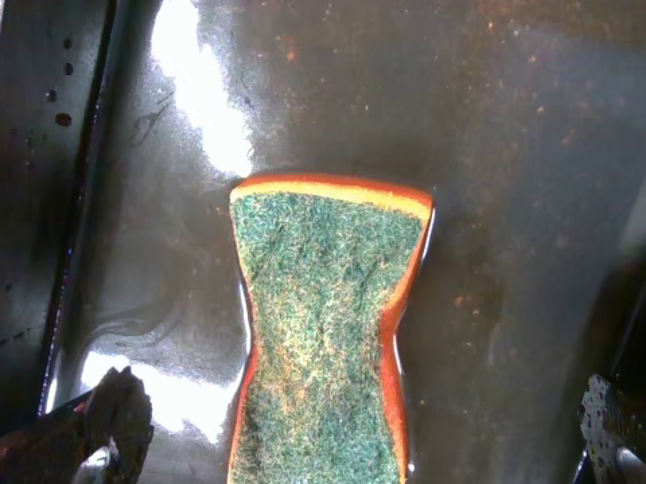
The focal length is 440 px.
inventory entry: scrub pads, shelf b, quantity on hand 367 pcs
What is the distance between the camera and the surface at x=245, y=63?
It's roughly 5.4 inches from the lens.
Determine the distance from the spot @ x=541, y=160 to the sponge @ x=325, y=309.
Approximately 3.1 inches.
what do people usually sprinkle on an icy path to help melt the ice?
salt
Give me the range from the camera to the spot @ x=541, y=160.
Around 5.0 inches.
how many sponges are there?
just one
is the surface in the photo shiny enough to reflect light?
yes, there are bright white glare patches on it.
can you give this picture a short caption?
a scrub sponge on a dark, shiny surface
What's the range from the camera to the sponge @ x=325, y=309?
I'd say 4.8 inches.
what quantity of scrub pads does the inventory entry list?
it lists 367 pcs on hand.
